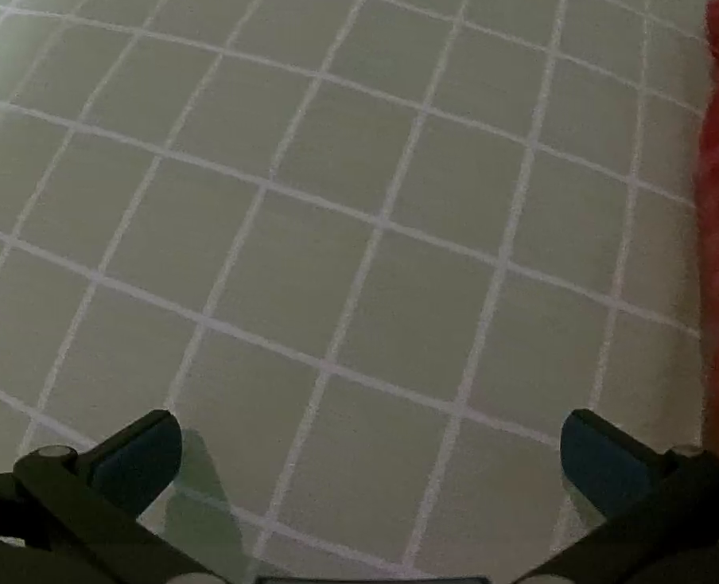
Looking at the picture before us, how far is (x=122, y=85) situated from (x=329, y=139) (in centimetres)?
8.2

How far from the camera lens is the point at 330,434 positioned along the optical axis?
161 millimetres

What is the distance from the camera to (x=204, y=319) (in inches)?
6.70

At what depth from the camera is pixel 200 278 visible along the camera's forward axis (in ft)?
0.57

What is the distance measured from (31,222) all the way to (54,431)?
7.1cm

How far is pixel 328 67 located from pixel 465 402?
12.4 centimetres

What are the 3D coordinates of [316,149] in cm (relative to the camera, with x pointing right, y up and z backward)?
(-1.4, 4.6, -19.0)

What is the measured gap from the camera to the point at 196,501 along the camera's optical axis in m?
0.15

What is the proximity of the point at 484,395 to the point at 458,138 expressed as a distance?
0.284 feet

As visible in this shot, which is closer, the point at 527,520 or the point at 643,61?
the point at 527,520

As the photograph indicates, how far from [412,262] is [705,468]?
111 mm

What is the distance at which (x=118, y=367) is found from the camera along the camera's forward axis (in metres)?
0.16

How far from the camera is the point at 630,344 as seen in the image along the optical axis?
6.80 inches

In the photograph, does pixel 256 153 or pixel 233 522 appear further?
pixel 256 153

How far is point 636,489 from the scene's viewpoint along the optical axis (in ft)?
0.33

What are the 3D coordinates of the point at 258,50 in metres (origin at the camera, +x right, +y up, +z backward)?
(-0.038, 0.088, -0.203)

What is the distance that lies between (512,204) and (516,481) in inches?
3.45

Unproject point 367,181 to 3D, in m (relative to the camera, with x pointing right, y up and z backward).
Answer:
(0.002, 0.035, -0.187)

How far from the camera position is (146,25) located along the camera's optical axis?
206 millimetres

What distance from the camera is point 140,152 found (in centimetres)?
18.7
